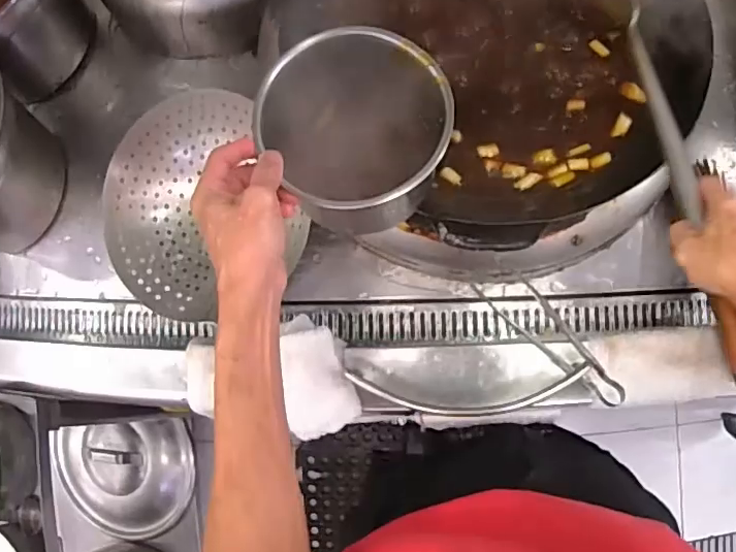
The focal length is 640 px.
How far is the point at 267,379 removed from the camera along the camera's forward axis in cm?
43.2

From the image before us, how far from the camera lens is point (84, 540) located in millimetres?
1226

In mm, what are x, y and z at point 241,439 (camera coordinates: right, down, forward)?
(-87, 108, 409)

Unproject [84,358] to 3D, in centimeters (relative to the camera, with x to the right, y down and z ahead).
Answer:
(-34.3, 10.2, 70.2)

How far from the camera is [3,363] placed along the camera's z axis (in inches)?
27.82

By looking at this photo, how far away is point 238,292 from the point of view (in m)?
0.419

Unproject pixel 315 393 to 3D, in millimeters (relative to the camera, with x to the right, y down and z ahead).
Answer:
(-53, 111, 603)

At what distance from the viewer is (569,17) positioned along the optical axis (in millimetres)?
632

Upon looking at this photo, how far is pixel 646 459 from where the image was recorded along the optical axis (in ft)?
4.364

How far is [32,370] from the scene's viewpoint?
695mm

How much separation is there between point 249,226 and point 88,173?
539 mm

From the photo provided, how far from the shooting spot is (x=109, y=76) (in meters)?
0.841

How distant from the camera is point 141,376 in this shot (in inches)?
26.50
